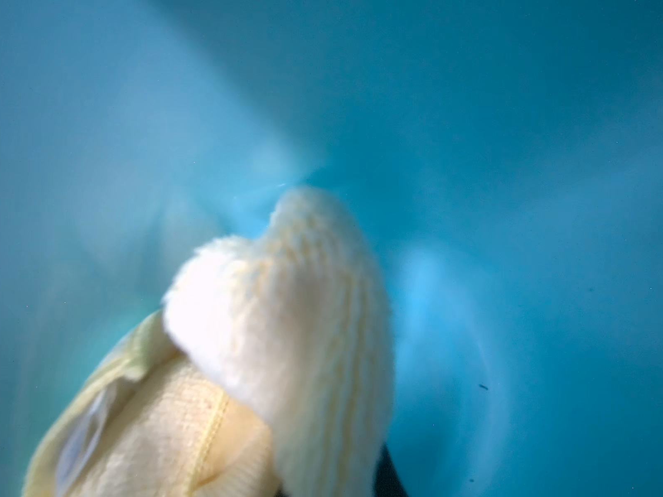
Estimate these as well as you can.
Question: Measure the straight-line distance from the surface at x=376, y=467 to the surface at x=206, y=408. Measure in cm.
Answer: I get 5 cm.

Question: how far away is the surface at x=190, y=437 from the camera in this shot
Measure in cm.
Answer: Estimated at 9 cm.

Question: How far does the surface at x=187, y=422 lie from the point of view of this shot, in cm?
Answer: About 9 cm from the camera.

